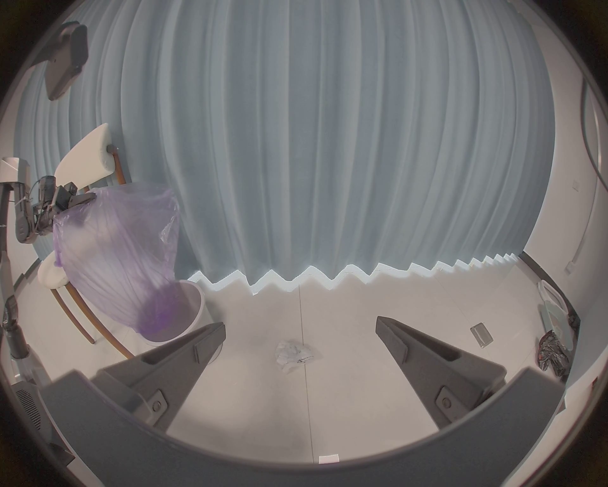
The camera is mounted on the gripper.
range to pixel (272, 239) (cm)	68
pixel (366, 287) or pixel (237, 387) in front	pixel (237, 387)
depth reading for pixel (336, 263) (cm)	71
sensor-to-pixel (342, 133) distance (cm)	43
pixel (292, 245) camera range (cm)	64
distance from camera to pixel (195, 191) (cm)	52
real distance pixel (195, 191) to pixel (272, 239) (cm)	35
